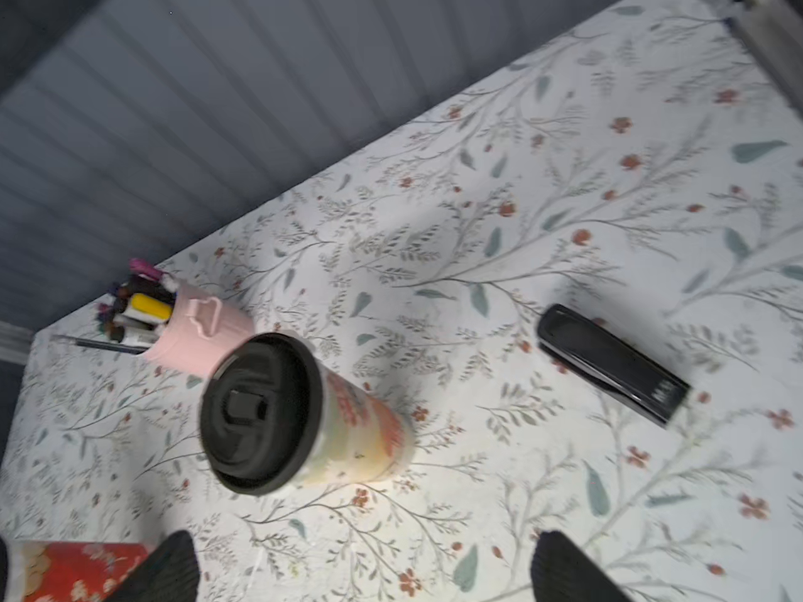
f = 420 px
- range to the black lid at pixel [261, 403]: 9.3 inches
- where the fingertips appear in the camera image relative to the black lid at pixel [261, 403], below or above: below
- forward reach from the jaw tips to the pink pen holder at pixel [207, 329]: 13.7 inches
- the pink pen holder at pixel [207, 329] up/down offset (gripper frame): down by 5.3 inches
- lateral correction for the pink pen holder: left by 7.3 inches
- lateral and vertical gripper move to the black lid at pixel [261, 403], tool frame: left by 2.5 inches; down by 2.3 inches
